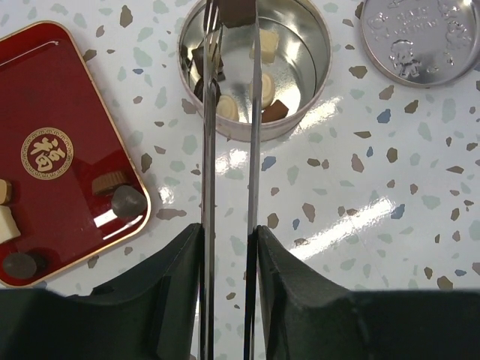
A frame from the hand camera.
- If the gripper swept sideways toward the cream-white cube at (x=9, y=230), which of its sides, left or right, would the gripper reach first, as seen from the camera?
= right
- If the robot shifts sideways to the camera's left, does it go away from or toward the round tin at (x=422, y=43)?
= away from
